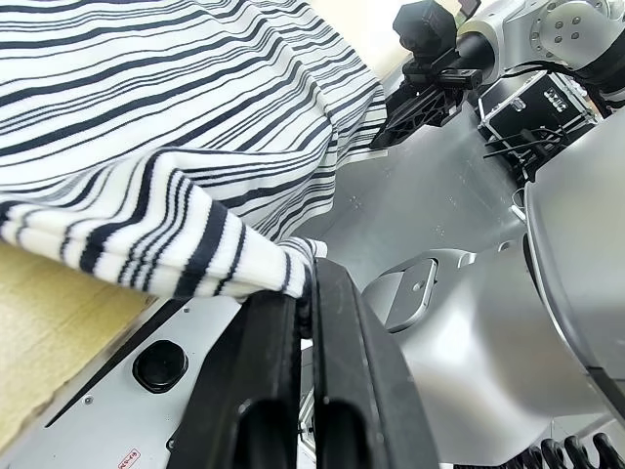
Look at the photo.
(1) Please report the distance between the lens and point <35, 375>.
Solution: 6.8 cm
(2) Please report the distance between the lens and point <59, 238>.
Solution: 6.5 cm
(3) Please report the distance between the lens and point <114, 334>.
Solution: 8.0 cm
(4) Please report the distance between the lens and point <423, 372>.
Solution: 15.2 cm
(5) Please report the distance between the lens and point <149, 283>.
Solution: 6.5 cm
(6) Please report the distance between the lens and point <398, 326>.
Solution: 17.3 cm
